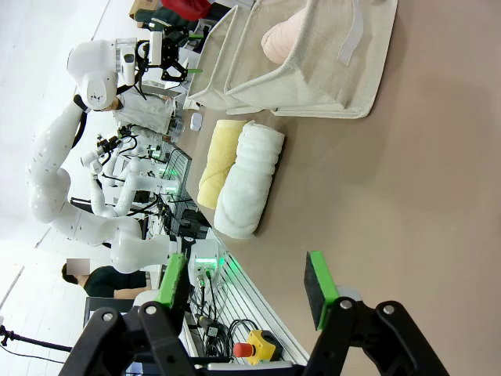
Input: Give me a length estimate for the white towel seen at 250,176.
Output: 20.7 centimeters
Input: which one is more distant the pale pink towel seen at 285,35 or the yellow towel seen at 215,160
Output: The yellow towel
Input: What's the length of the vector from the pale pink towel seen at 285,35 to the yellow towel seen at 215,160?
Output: 33.0 centimeters
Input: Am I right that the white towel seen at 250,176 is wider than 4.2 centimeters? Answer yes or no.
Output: Yes
